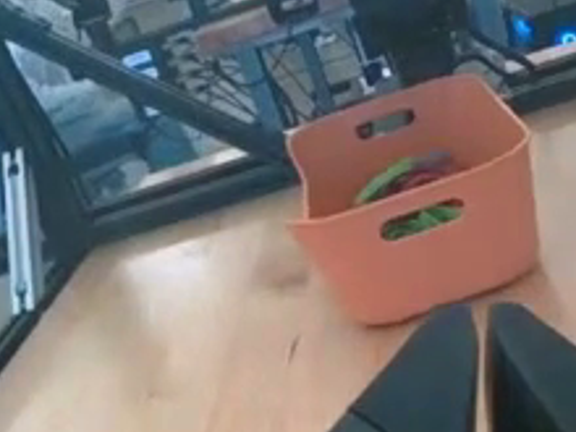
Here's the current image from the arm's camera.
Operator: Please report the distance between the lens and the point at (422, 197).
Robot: 43.8cm
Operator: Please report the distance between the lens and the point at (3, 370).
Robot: 63.9cm
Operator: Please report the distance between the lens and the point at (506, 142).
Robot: 56.7cm
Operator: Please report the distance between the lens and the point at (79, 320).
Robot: 66.9cm
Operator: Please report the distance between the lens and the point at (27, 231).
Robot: 76.4cm
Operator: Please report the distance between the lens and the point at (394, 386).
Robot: 7.8cm
